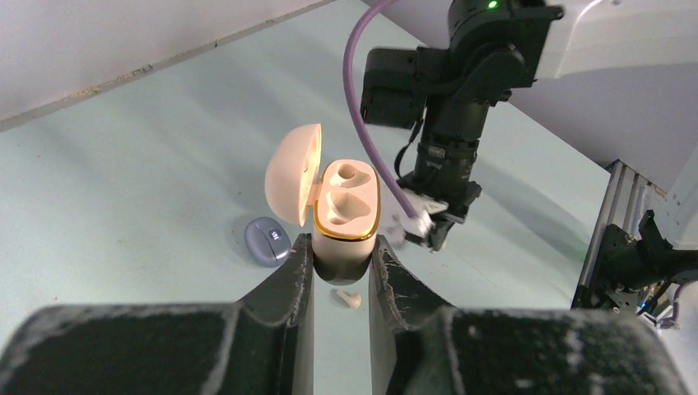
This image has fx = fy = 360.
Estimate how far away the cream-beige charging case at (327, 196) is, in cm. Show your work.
Real span ≈ 4.9 cm
Endpoints: (284, 136), (370, 255)
Apparent span = √((370 - 284)² + (255 - 136)²) = 147 px
Depth = focal length · real span / apparent span = 360 · 4.9 / 147 = 12.0 cm
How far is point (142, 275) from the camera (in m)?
0.380
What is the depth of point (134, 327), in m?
0.034
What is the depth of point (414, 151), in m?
0.605
